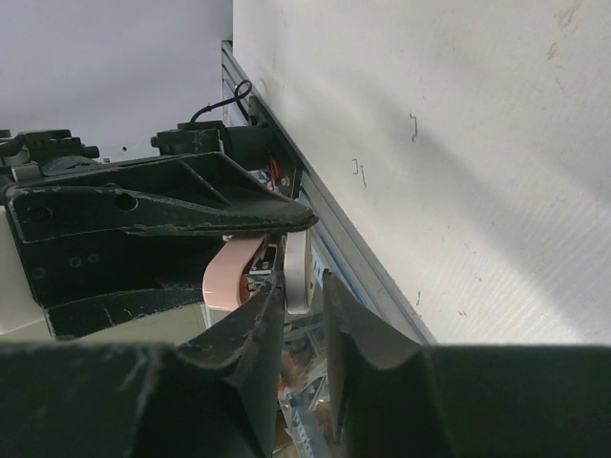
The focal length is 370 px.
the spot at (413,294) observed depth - 11.2in
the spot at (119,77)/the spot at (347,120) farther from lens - the spot at (119,77)
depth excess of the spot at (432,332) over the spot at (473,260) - 1.8in
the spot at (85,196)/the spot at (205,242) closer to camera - the spot at (85,196)
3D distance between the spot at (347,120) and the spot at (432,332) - 7.5in
